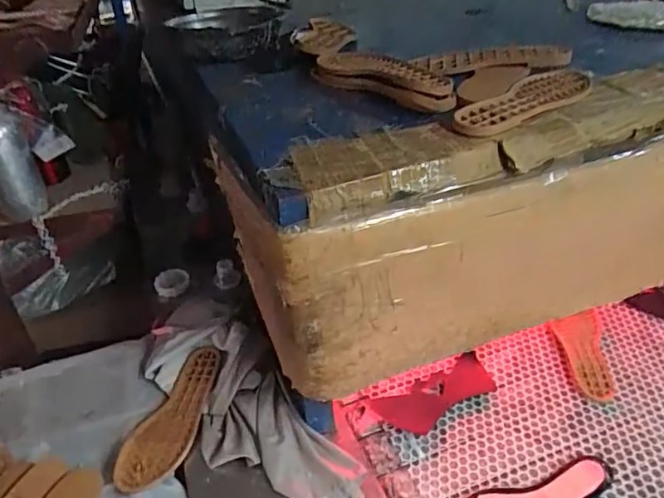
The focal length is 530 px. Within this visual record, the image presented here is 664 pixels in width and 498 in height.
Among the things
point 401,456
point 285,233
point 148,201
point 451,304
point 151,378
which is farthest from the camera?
point 148,201

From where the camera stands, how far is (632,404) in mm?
806

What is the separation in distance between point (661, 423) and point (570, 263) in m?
0.298

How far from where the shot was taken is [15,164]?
901mm

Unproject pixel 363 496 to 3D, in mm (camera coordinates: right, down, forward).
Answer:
(40, 319, 686)

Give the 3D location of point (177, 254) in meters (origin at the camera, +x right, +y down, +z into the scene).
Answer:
(-0.349, 0.012, 1.199)

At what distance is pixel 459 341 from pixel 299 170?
334 millimetres

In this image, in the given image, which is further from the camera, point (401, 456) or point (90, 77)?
point (90, 77)

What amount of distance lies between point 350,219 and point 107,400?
534mm

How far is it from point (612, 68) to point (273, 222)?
58.9 centimetres

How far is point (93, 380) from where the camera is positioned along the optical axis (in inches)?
34.52

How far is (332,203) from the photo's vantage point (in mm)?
560

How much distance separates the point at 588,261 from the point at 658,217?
11.3 centimetres

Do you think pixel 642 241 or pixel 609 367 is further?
pixel 609 367

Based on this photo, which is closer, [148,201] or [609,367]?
[609,367]

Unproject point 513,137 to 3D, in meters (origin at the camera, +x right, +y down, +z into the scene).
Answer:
(0.206, -0.127, 0.604)

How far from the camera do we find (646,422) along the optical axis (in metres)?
0.779

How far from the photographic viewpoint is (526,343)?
35.74 inches

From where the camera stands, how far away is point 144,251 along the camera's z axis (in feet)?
3.945

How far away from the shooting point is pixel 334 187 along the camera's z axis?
21.82 inches

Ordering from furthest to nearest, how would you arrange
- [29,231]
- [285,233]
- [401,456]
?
[29,231]
[401,456]
[285,233]

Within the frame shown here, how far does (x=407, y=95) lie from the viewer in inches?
27.17

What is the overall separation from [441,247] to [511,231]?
93 mm
